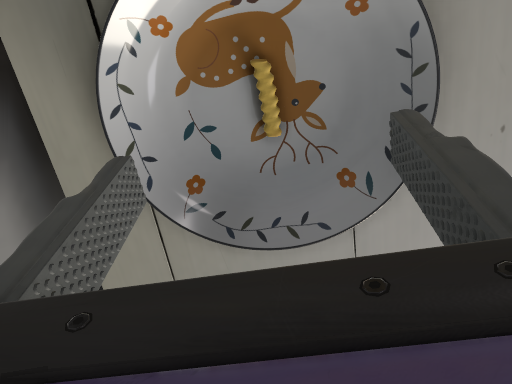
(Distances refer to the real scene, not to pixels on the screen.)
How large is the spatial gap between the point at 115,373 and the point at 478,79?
28.7 cm

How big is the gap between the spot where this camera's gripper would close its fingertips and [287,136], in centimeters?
10.8

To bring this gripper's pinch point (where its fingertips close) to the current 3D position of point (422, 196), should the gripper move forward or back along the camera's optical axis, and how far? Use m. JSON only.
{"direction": "back", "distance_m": 0.044}

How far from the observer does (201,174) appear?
11.74 inches

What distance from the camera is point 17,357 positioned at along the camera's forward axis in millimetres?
68

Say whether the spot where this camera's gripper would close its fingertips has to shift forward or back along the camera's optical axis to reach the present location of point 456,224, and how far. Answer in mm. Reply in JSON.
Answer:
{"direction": "back", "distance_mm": 70}

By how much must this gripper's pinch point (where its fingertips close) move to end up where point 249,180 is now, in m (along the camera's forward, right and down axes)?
(0.117, -0.007, 0.006)

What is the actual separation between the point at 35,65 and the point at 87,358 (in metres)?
0.27

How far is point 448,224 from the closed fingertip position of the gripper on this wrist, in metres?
0.09

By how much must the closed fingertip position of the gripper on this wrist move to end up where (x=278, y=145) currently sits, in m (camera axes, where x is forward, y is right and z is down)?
(0.106, 0.013, -0.018)

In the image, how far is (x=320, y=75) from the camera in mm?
269

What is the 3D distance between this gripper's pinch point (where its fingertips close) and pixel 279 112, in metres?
0.10

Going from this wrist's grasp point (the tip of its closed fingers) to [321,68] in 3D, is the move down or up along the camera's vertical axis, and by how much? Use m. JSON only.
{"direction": "up", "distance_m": 0.064}

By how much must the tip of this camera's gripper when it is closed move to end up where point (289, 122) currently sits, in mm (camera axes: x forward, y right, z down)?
(99, 20, -32)

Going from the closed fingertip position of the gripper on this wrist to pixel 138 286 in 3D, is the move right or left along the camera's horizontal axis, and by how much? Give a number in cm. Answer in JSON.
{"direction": "left", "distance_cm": 2.4}

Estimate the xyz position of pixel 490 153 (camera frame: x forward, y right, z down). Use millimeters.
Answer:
(297, 165, -27)

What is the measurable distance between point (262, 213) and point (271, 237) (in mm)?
18

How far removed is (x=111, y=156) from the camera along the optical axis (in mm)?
308

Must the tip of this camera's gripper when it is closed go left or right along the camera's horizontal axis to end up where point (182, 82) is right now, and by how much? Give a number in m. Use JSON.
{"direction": "left", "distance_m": 0.050}

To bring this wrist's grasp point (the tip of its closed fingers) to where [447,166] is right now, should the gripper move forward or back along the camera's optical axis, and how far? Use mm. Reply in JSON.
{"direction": "back", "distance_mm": 63}
